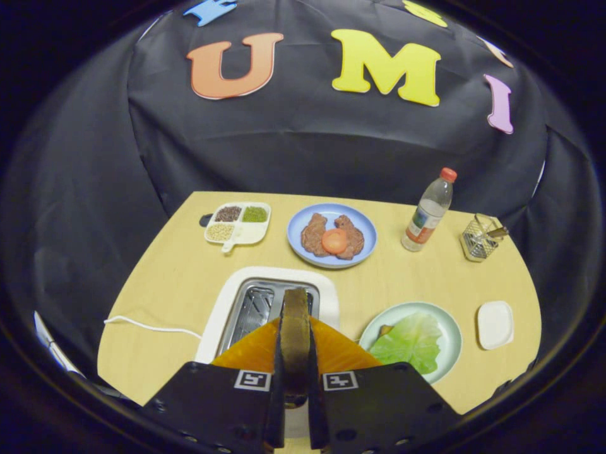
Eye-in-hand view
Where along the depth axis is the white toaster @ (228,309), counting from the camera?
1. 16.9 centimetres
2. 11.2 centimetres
1
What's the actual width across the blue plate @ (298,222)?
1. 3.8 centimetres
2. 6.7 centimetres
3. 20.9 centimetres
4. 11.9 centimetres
3
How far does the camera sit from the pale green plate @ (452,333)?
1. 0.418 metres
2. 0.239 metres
2
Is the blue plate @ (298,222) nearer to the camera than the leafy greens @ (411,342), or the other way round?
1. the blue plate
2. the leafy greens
2
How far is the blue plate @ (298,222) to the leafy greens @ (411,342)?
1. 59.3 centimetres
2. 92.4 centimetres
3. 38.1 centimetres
3
